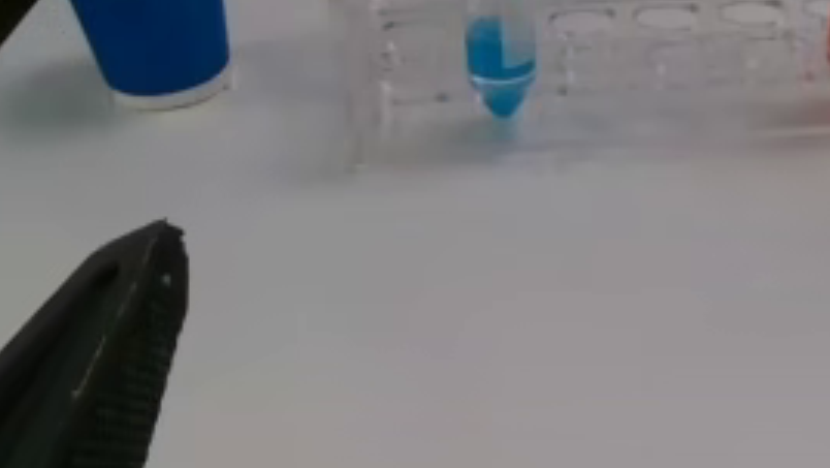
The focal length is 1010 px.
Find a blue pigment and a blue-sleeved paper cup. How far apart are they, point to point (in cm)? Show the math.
Blue pigment: at (503, 82), depth: about 39.6 cm
Blue-sleeved paper cup: at (159, 7), depth: about 42.7 cm
Difference in the image plane: about 15.1 cm
Depth difference = 42.7 - 39.6 = 3.1 cm
Total distance = sqrt(difference in the image plane^2 + depth difference^2) = sqrt(15.1^2 + 3.1^2) = 15.4 cm
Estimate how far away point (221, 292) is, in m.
0.36
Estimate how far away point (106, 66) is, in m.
0.45
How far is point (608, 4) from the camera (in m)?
0.39
